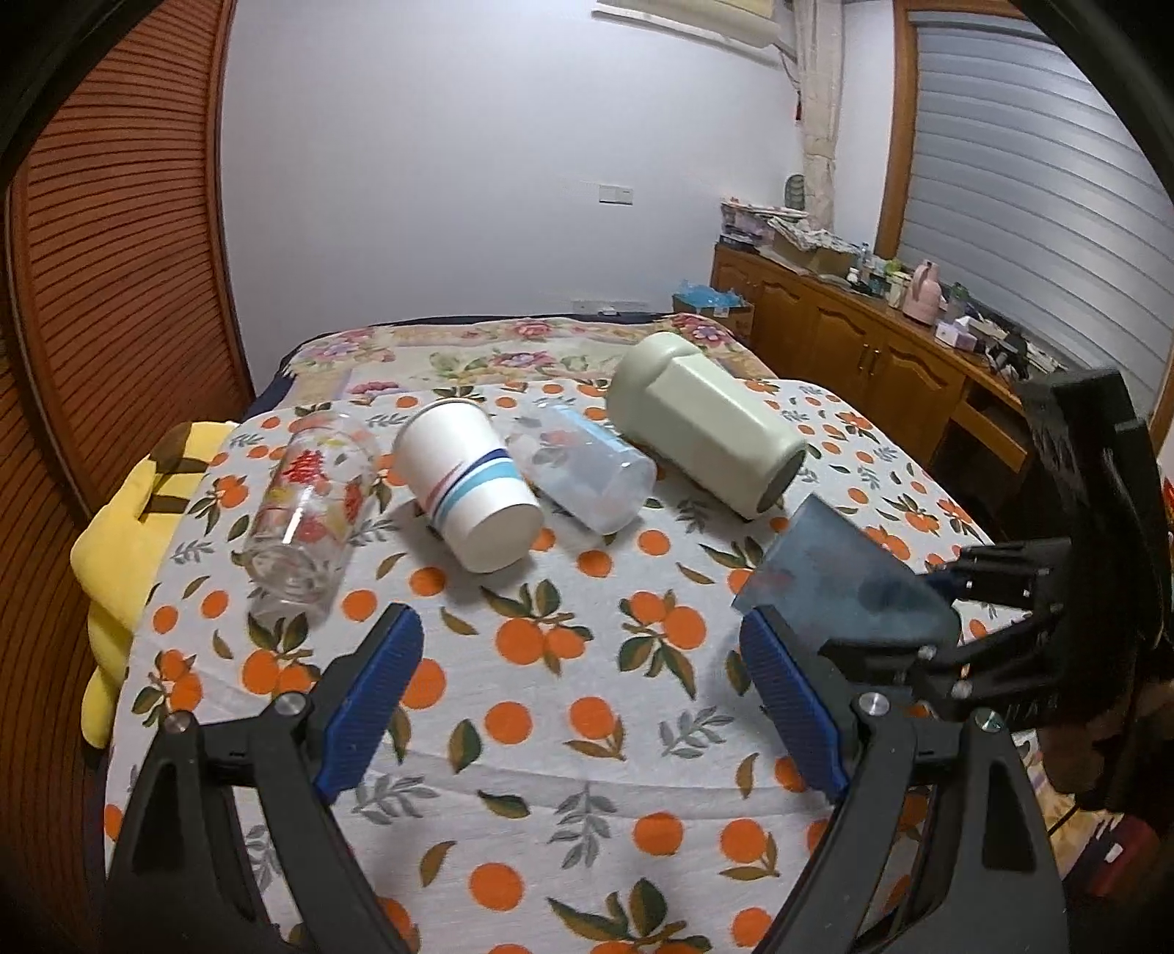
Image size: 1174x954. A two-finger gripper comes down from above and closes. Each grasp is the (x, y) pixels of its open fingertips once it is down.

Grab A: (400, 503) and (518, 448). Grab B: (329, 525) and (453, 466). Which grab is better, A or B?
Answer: A

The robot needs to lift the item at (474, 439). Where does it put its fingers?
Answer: [[403, 508], [526, 469]]

